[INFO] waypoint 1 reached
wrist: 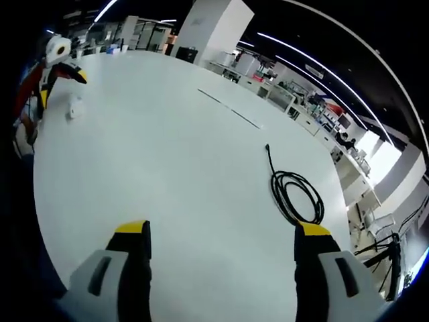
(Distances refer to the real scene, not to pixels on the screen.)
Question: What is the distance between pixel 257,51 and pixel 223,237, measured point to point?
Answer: 632.4 cm

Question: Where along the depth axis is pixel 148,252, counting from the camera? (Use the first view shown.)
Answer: 7.0 cm

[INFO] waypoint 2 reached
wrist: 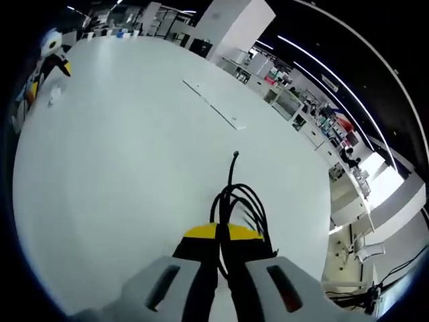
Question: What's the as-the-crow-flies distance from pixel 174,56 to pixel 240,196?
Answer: 92.3 cm

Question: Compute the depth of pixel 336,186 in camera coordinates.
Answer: 205.2 cm

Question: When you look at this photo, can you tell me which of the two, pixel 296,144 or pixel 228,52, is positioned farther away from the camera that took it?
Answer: pixel 228,52

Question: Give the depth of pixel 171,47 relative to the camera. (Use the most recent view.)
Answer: 87.8 cm

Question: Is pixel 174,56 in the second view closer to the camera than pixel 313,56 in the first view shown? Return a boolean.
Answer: true

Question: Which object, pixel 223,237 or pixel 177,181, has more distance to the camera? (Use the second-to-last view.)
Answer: pixel 177,181

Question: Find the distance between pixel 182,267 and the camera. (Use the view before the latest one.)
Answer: 11.1 cm

